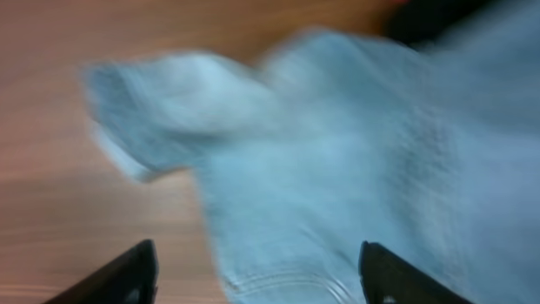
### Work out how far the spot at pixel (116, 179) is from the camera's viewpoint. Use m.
Approx. 0.331 metres

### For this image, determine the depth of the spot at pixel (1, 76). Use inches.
Approx. 15.7 inches

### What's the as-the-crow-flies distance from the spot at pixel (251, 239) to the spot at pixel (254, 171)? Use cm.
Approx. 6.9 centimetres

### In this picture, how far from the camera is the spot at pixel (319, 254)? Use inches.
Approx. 10.6 inches

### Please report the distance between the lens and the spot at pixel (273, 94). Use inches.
Approx. 11.6 inches

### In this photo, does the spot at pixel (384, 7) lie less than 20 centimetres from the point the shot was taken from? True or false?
False

